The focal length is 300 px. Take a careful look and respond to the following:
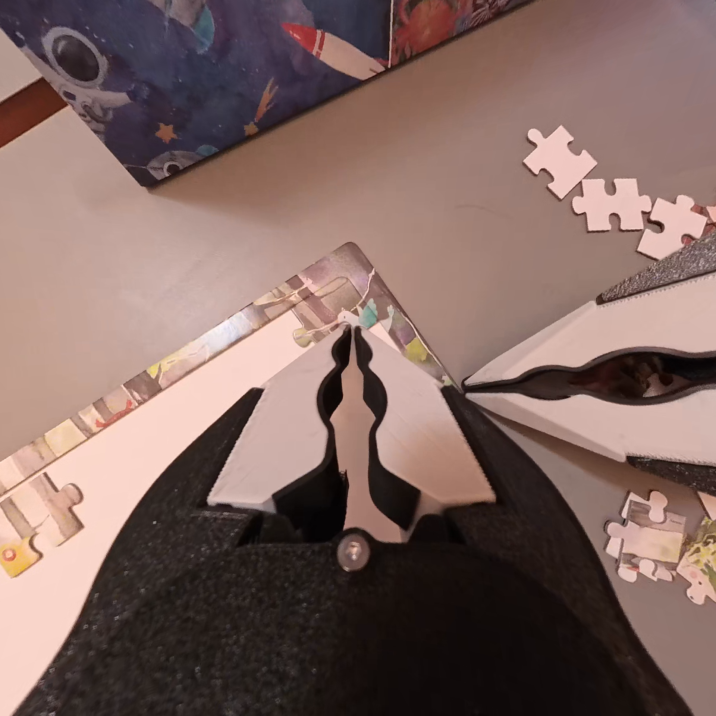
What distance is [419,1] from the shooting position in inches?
5.94

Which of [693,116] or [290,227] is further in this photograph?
[693,116]

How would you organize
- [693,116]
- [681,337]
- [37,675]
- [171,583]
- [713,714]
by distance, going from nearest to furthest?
[171,583], [681,337], [37,675], [713,714], [693,116]

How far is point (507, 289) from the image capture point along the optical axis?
0.17 metres

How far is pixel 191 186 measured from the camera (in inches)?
6.19

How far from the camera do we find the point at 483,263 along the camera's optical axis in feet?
0.54

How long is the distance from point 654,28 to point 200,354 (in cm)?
33.8

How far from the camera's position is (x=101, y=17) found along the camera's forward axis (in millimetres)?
102

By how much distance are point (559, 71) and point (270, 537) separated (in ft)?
0.91

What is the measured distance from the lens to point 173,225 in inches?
6.08

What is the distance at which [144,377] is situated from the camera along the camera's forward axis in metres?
0.15

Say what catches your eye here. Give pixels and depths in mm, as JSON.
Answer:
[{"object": "space-themed box", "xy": [186, 77], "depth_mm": 126}, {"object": "puzzle tray", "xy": [217, 337], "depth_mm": 151}]

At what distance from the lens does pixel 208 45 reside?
0.401 ft

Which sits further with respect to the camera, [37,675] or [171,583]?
[37,675]

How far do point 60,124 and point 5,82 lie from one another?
3.6 centimetres

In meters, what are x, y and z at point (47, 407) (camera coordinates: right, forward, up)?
(-0.146, 0.141, -0.023)

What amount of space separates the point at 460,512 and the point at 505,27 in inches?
10.58

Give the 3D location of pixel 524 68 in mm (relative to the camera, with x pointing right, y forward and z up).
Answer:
(100, 179, 173)
